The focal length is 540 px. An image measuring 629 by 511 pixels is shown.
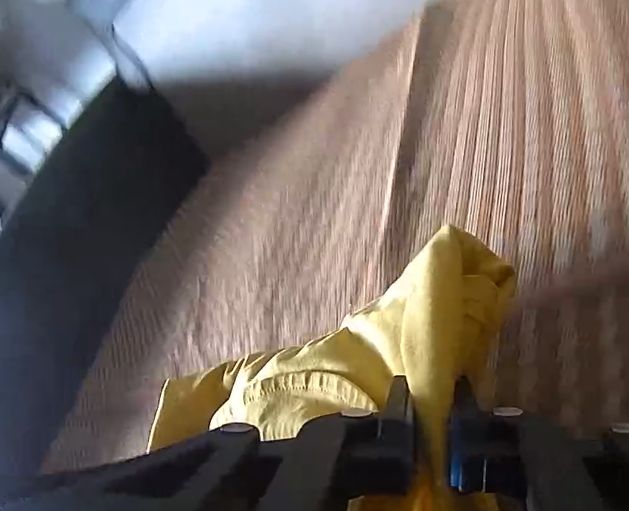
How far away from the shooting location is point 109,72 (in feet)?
3.096

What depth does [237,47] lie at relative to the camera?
77.1 cm

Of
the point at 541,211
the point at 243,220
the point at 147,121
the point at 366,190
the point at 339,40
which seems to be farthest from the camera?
the point at 147,121

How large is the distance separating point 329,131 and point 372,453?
1.525ft

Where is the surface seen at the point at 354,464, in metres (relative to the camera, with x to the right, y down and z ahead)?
(0.006, 0.035, 0.087)

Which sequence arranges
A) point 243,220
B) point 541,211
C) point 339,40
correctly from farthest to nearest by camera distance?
point 339,40
point 243,220
point 541,211

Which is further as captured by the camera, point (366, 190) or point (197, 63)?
point (197, 63)

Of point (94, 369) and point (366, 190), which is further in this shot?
point (94, 369)

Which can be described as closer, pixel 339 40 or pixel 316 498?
pixel 316 498

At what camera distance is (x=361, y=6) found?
647 mm

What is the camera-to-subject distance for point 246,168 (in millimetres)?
667

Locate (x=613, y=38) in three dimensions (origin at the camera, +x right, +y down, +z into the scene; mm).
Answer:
(177, -135, 282)

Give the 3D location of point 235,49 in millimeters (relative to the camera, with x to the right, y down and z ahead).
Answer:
(-126, -301, 775)

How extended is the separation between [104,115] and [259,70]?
0.956 ft

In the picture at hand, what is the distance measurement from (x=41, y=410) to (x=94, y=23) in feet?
2.064

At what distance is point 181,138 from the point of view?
0.915 meters

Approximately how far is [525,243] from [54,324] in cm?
71.3

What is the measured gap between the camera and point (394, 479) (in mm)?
87

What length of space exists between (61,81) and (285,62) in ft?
2.023

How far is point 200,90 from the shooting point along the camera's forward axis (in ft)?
2.814

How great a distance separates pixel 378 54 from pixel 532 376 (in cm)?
45.3

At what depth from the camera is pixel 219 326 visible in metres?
0.458

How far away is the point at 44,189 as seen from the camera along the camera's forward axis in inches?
31.60
